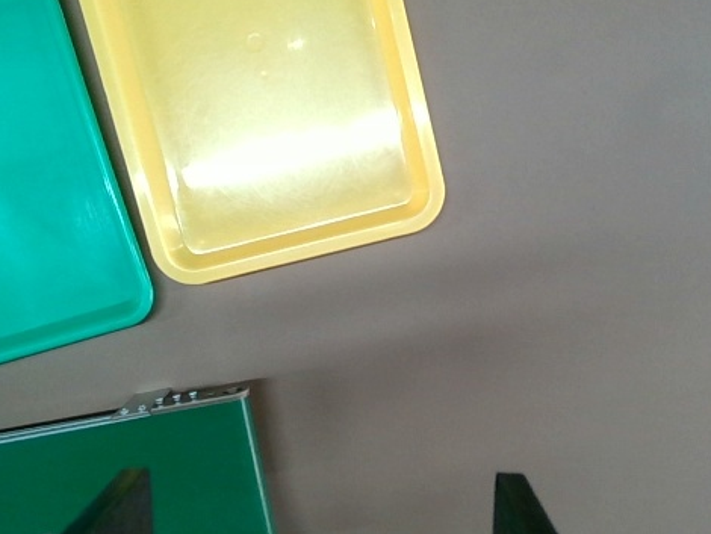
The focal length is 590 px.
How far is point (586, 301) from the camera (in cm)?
56.2
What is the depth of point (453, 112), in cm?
53.6
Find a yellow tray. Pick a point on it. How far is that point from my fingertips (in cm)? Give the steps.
Where the fingertips would meet: pixel (328, 486), depth ≈ 16.4 cm
Yellow tray: pixel (250, 32), depth ≈ 52.0 cm
Forward = object depth - fingertip depth = 52.0 - 16.4 = 35.6 cm
Right of the fingertips ≈ -9.3 cm
Down from the fingertips ≈ -27.4 cm
Total distance = √(forward² + right² + down²) = √(35.6² + (-9.3)² + (-27.4)²) = 45.9 cm
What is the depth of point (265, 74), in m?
0.525
